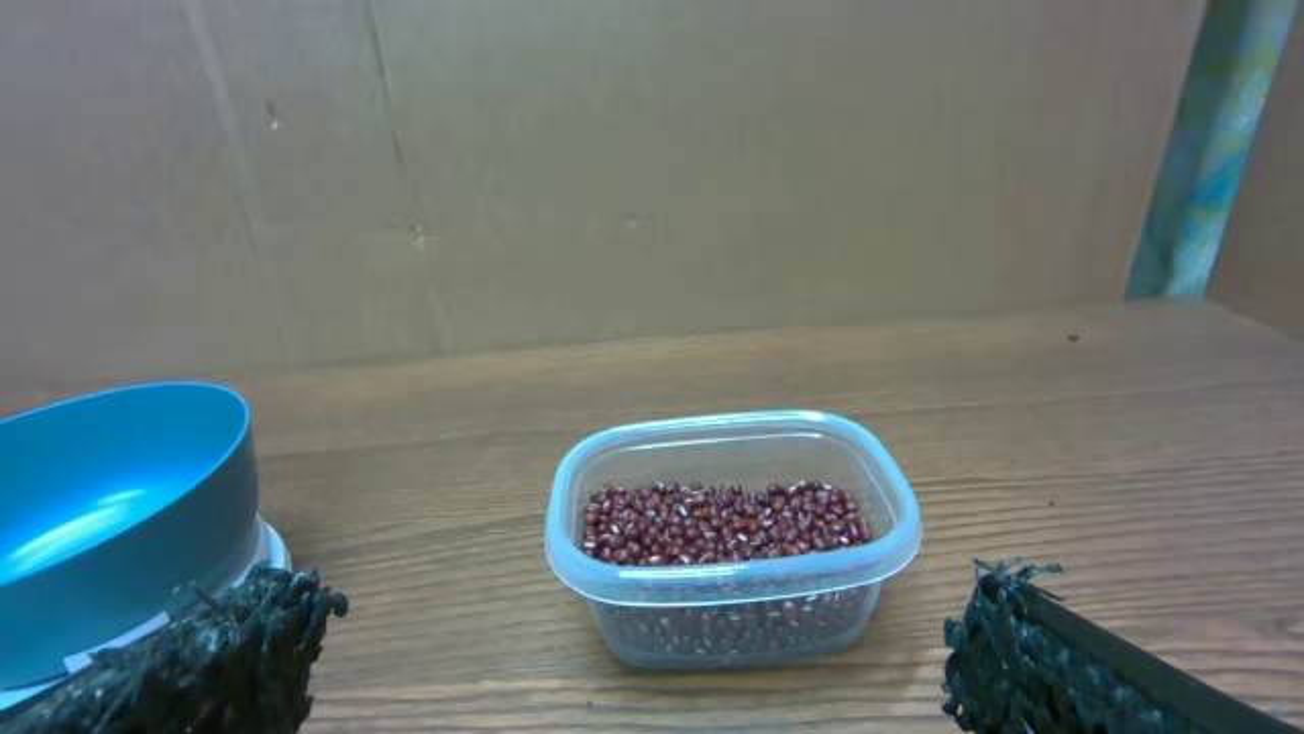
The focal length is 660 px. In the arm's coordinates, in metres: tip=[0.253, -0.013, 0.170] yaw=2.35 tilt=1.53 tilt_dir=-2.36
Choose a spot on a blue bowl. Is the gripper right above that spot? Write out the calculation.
Blue bowl: at (129, 476)
Where the gripper would land: below the picture
Offset right in the picture ≈ -0.302 m
Offset up in the picture ≈ 0.231 m
Picture right, in the arm's axes = (cos(yaw), sin(yaw)) = (cos(2.35), sin(2.35)) = (-0.703, 0.711)
Picture up, in the arm's axes = (-sin(yaw), cos(yaw)) = (-0.711, -0.703)
Move = offset right × picture right + offset up × picture up = -0.302 × (-0.703, 0.711) + 0.231 × (-0.711, -0.703) = (0.048, -0.377) m
New position = tip + move = (0.253, -0.013) + (0.048, -0.377) = (0.301, -0.390) m
Distance to move = √(0.048² + (-0.377)²) = 0.380 m
Lined up (within 0.02 m)? 0.380 ≥ 0.02, so no
